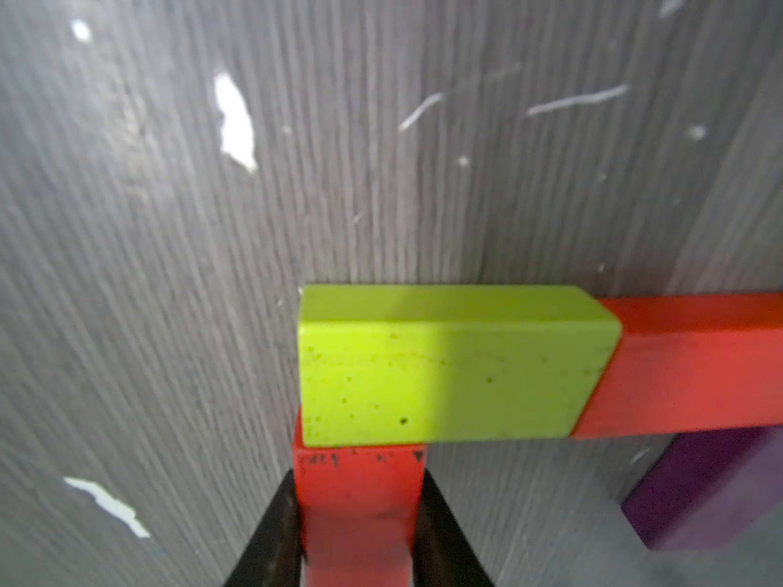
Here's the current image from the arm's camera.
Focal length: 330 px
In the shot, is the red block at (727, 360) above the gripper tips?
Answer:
Yes.
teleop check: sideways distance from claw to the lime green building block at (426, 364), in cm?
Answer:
1.1 cm to the right.
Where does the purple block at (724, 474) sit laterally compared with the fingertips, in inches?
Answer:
3.7 in to the right.
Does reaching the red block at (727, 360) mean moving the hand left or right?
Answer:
Right.
